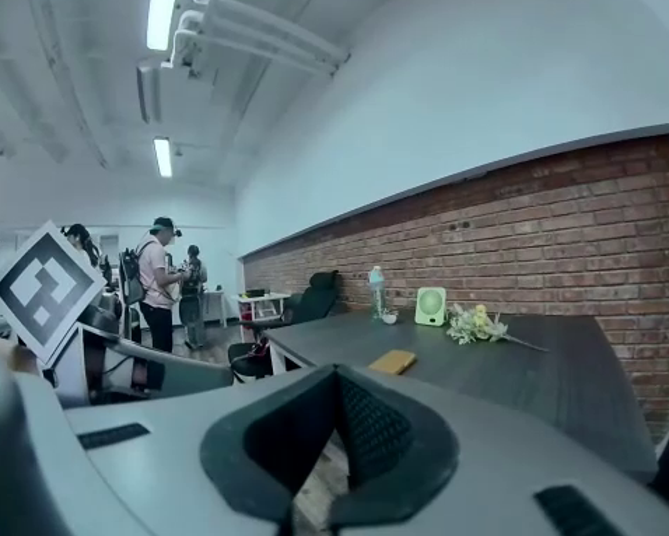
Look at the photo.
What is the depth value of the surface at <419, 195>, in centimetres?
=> The surface at <419, 195> has a depth from the camera of 116.2 centimetres.
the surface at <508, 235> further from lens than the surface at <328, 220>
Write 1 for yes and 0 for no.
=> 0
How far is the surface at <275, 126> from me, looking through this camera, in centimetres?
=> In this image, the depth of the surface at <275, 126> is roughly 261.3 centimetres.
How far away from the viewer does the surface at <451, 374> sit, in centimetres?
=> From the lens, the surface at <451, 374> is about 43.3 centimetres away.
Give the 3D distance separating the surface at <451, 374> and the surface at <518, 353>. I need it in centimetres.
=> Straight-line distance, the surface at <451, 374> to the surface at <518, 353>: 23.2 centimetres.
